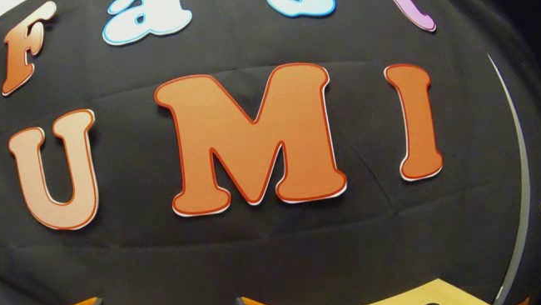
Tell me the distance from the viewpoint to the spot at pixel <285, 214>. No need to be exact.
55 cm

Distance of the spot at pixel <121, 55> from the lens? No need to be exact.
54 cm

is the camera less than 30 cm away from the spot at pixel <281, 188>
No

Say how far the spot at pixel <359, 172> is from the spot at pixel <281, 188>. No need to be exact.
18 cm

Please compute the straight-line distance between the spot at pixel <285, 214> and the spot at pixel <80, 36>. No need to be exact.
75 cm

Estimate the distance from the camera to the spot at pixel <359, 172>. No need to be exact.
57 cm

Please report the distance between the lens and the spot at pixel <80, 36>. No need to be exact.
54 cm

